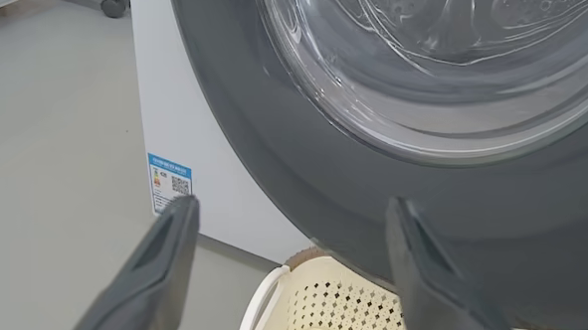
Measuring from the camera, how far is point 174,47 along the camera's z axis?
50.9 centimetres

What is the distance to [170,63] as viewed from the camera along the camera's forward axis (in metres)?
0.523

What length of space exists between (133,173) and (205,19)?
421mm

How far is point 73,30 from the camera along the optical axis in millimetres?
1190

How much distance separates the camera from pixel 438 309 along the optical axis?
82 mm

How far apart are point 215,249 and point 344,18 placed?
0.381 m

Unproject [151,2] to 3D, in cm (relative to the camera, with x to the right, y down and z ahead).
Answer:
(-14.4, -16.4, 48.7)

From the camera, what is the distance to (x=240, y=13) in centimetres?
43.5

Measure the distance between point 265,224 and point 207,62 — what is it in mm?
230

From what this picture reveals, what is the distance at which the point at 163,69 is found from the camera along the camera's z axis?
532 mm

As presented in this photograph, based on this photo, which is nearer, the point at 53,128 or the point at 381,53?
the point at 381,53

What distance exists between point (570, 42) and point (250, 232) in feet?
1.363

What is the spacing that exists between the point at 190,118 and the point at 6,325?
32.4 cm

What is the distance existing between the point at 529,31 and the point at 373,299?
31.4 cm

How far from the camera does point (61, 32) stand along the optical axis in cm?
117.5

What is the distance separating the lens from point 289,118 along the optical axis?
18.17 inches

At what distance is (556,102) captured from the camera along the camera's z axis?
1.249 ft

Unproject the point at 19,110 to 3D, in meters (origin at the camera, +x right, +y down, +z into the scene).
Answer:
(-0.512, -0.101, 0.905)

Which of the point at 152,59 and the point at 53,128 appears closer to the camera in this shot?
the point at 152,59

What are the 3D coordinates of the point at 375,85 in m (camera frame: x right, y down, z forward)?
(0.076, -0.074, 0.459)
